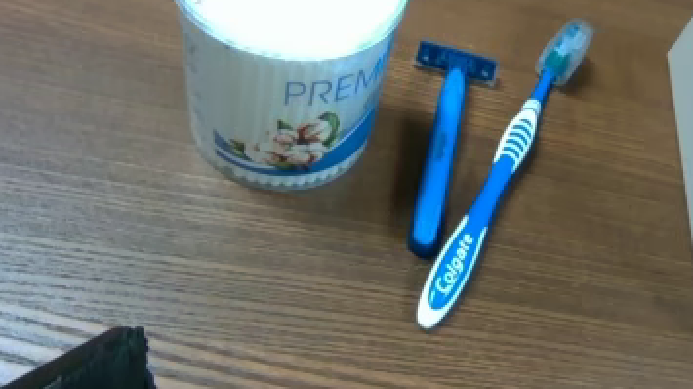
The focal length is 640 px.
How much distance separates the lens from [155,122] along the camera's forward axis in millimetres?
272

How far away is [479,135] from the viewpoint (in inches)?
11.31

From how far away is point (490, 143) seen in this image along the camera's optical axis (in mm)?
285

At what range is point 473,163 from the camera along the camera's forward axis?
0.278 meters

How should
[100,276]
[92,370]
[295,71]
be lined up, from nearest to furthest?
1. [92,370]
2. [295,71]
3. [100,276]

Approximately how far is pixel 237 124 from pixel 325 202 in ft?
0.166

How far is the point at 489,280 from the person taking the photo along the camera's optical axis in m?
0.245

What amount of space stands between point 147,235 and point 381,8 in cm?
11.6

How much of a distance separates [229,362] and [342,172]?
86 millimetres

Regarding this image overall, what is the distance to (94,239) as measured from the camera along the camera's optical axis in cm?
24.0

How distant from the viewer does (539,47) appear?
32.9cm

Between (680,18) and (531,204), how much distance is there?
0.649 feet

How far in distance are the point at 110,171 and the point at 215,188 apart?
0.039m

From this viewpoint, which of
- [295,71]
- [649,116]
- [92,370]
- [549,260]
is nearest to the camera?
[92,370]

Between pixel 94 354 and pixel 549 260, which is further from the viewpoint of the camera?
pixel 549 260

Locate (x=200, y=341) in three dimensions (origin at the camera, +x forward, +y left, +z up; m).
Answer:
(0.223, 0.046, -0.047)

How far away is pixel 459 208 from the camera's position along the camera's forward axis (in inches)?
10.36

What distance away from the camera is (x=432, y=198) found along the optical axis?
0.822 feet

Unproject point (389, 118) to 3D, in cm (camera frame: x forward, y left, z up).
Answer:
(28.7, -2.0, 3.5)

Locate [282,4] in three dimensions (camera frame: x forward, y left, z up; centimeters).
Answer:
(20.4, 2.0, 6.1)

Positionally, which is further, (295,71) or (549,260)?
(549,260)

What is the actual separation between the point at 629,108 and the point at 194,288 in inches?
8.90

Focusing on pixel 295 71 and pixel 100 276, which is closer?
pixel 295 71
